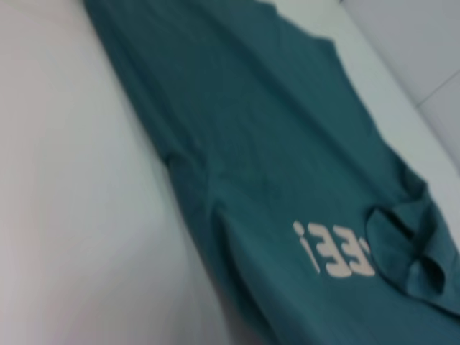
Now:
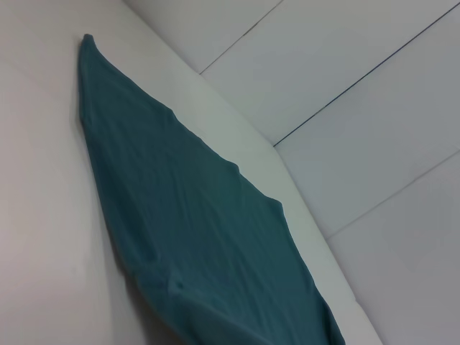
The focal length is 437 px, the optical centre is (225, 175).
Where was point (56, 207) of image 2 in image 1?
[76, 193]
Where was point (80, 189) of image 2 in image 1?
[106, 153]
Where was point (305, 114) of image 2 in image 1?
out of view
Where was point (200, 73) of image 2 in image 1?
out of view
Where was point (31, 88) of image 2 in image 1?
[12, 25]
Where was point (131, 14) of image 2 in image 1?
out of view
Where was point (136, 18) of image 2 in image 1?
out of view
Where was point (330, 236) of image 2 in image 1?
[421, 104]
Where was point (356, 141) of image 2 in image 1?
out of view
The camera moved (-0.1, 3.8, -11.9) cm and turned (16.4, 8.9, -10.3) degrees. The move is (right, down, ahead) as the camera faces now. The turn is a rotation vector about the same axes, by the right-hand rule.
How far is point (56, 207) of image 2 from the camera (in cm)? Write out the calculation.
Same point in image 1: (76, 193)
Lens distortion: small
Corrected for the turn = (76, 193) rotated by (-16.4, -8.9, 10.3) degrees = (-27, 291)
Parallax in y = 291 - 207 = 84 px
Pixels from centre = 291 - 175 = 116 px
Depth = (focal length * move down - pixels from centre * move ahead) / parallax = (437 * 3.8 - 116 * (-11.9)) / 84 = (1660.6 - (-1380.4)) / 84 = 3041 / 84 = 36.2 cm
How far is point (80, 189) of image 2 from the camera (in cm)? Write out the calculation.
Same point in image 1: (106, 153)
Lens distortion: small
Corrected for the turn = (106, 153) rotated by (-16.4, -8.9, 10.3) degrees = (21, 252)
Parallax in y = 252 - 189 = 63 px
Pixels from centre = 252 - 175 = 77 px
Depth = (focal length * move down - pixels from centre * move ahead) / parallax = (437 * 3.8 - 77 * (-11.9)) / 63 = (1660.6 - (-916.3)) / 63 = 2576.9 / 63 = 40.9 cm
